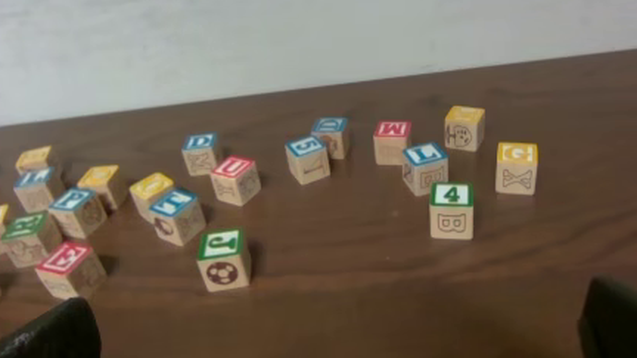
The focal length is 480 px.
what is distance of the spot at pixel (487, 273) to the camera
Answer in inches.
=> roughly 13 in
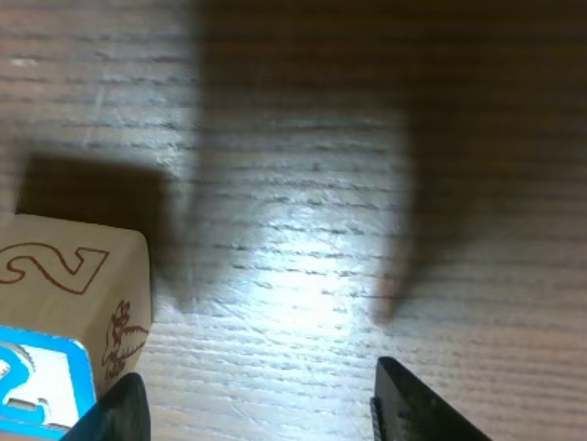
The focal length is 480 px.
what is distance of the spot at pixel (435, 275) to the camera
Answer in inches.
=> roughly 4 in
